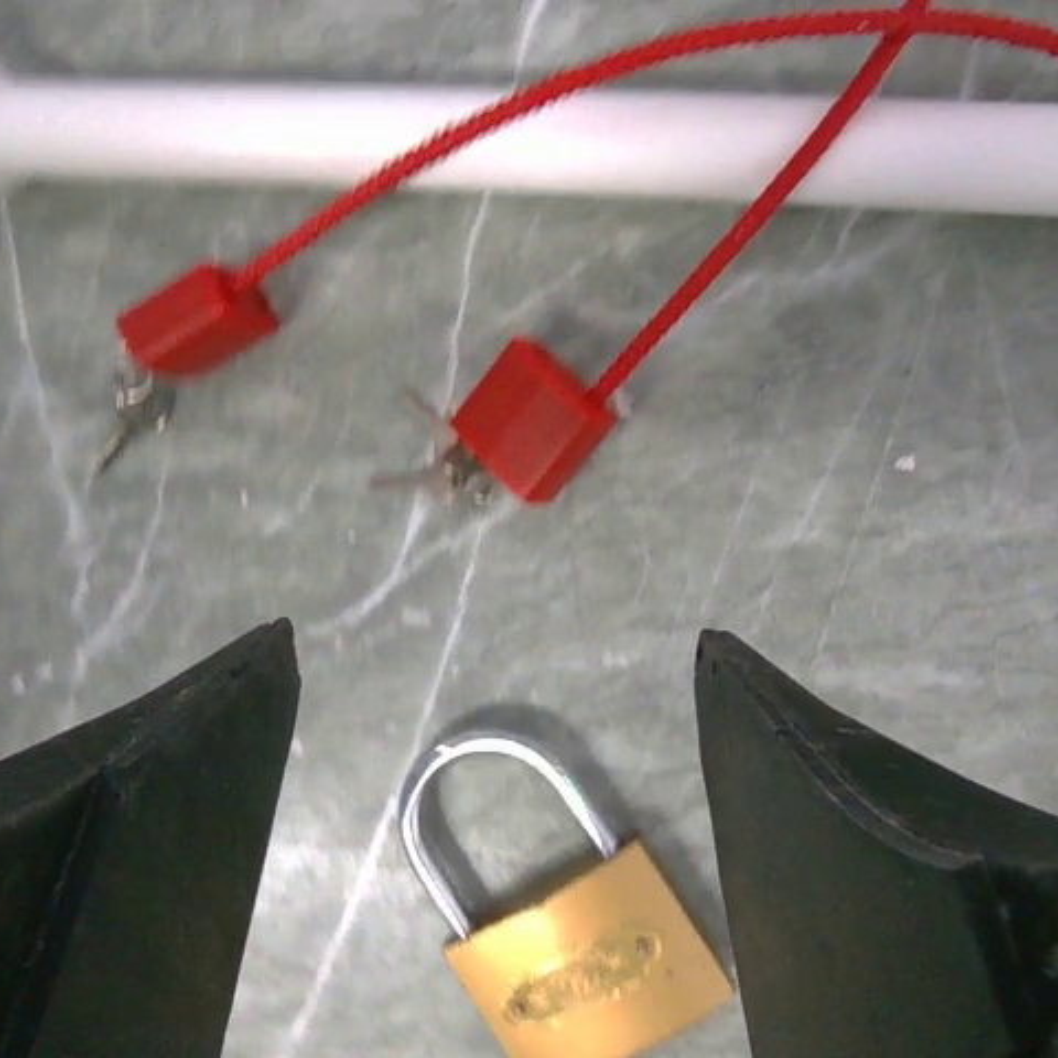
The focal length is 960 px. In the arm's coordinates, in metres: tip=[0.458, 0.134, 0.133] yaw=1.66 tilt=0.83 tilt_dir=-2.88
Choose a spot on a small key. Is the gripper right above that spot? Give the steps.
Small key: at (144, 395)
Where the gripper would land: (591, 568)
Error right in the image: about -0.130 m
Error up in the image: about 0.050 m
Image right, in the arm's axes = (cos(yaw), sin(yaw)) = (cos(1.66), sin(1.66)) = (-0.089, 0.996)
Image up, in the arm's axes = (-sin(yaw), cos(yaw)) = (-0.996, -0.089)
Move = error right * image right + error up * image up = -0.130 * (-0.089, 0.996) + 0.050 * (-0.996, -0.089) = (-0.038, -0.134) m
Target = tip + move = (0.458, 0.134) + (-0.038, -0.134) = (0.420, 0.000) m
Length of the move = sqrt((-0.038)^2 + (-0.134)^2) = 0.139 m
Lined up (within 0.02 m)? 0.139 >= 0.02, so no
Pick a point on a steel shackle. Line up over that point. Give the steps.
Steel shackle: at (474, 743)
Where the gripper would land: (591, 568)
Error right in the image: about -0.033 m
Error up in the image: about -0.050 m
Image right, in the arm's axes = (cos(yaw), sin(yaw)) = (cos(1.66), sin(1.66)) = (-0.089, 0.996)
Image up, in the arm's axes = (-sin(yaw), cos(yaw)) = (-0.996, -0.089)
Move = error right * image right + error up * image up = -0.033 * (-0.089, 0.996) + (-0.050) * (-0.996, -0.089) = (0.053, -0.028) m
Target = tip + move = (0.458, 0.134) + (0.053, -0.028) = (0.511, 0.106) m
Length of the move = sqrt(0.053^2 + (-0.028)^2) = 0.060 m
Already lined up (within 0.02 m)? 0.060 >= 0.02, so no
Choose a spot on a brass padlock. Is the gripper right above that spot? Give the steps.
Brass padlock: at (591, 975)
Where the gripper would land: (591, 568)
Error right in the image: about 0.002 m
Error up in the image: about -0.111 m
Image right, in the arm's axes = (cos(yaw), sin(yaw)) = (cos(1.66), sin(1.66)) = (-0.089, 0.996)
Image up, in the arm's axes = (-sin(yaw), cos(yaw)) = (-0.996, -0.089)
Move = error right * image right + error up * image up = 0.002 * (-0.089, 0.996) + (-0.111) * (-0.996, -0.089) = (0.110, 0.012) m
Target = tip + move = (0.458, 0.134) + (0.110, 0.012) = (0.568, 0.146) m
Length of the move = sqrt(0.110^2 + 0.012^2) = 0.111 m
Lined up (within 0.02 m)? 0.111 >= 0.02, so no
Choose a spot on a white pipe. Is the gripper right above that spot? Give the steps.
White pipe: at (1034, 159)
Where the gripper would land: (591, 568)
Error right in the image: about 0.107 m
Error up in the image: about 0.099 m
Image right, in the arm's axes = (cos(yaw), sin(yaw)) = (cos(1.66), sin(1.66)) = (-0.089, 0.996)
Image up, in the arm's axes = (-sin(yaw), cos(yaw)) = (-0.996, -0.089)
Move = error right * image right + error up * image up = 0.107 * (-0.089, 0.996) + 0.099 * (-0.996, -0.089) = (-0.108, 0.098) m
Target = tip + move = (0.458, 0.134) + (-0.108, 0.098) = (0.350, 0.232) m
Length of the move = sqrt((-0.108)^2 + 0.098^2) = 0.146 m
Lined up (within 0.02 m)? 0.146 >= 0.02, so no
